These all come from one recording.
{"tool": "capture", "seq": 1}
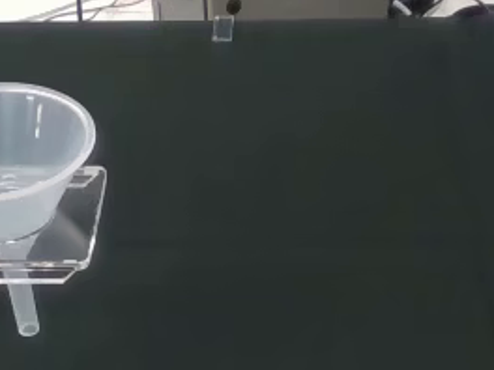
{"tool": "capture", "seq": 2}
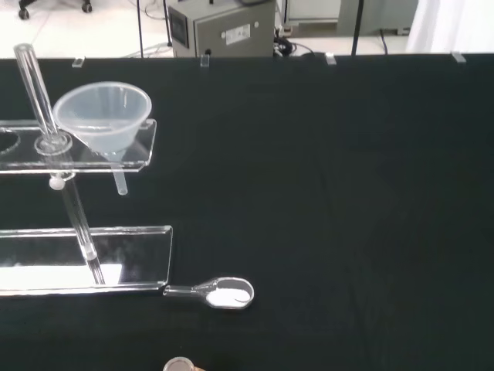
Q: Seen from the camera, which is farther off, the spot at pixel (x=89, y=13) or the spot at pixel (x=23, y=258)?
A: The spot at pixel (x=89, y=13).
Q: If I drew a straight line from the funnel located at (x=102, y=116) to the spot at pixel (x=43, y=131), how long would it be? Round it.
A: 6cm.
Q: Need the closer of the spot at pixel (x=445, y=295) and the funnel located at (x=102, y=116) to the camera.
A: The funnel located at (x=102, y=116).
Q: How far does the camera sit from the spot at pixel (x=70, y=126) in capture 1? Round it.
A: 52cm.
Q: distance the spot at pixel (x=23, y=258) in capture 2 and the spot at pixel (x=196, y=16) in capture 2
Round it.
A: 134cm.
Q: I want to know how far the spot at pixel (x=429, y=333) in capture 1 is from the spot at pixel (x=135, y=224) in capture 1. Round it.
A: 23cm.
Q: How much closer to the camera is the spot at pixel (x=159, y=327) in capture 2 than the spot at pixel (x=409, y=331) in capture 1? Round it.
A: 19cm.
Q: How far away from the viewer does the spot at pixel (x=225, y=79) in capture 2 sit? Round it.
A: 95cm.
